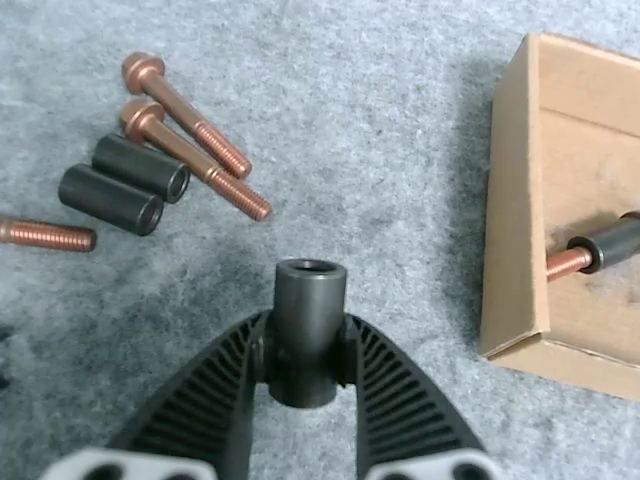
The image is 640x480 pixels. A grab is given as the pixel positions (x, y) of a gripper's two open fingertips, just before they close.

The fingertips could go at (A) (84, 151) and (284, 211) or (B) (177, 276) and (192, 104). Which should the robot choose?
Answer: A

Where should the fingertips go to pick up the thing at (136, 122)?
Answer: [[92, 77], [198, 225]]

